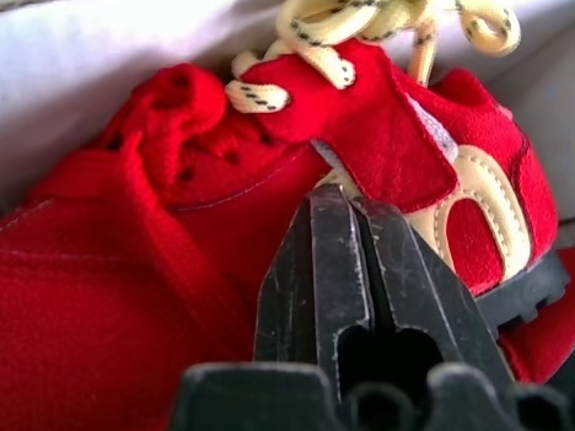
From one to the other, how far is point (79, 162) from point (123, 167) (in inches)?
0.49

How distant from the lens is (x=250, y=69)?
4.07 inches

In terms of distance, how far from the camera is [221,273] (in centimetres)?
9.5

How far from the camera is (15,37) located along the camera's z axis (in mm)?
73

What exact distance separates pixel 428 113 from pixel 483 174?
20 mm

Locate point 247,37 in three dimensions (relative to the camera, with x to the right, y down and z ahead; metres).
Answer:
(-0.008, -0.038, 0.103)

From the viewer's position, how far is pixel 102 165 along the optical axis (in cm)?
9.7

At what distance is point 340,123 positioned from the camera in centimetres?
11.0

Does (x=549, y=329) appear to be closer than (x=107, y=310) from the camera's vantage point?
No

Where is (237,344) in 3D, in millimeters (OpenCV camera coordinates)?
(-9, 23, 91)

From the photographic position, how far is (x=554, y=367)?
11.5 centimetres

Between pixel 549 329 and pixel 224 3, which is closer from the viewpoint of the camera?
pixel 224 3

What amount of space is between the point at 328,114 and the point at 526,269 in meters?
0.06

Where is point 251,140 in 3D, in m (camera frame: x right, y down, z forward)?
(-0.008, -0.016, 0.105)

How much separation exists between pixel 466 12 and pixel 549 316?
0.263 ft

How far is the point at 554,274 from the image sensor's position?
12.5 cm

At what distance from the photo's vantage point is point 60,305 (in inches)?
3.53

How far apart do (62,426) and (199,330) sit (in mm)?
27

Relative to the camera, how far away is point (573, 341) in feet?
0.39

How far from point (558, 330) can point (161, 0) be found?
0.12 meters
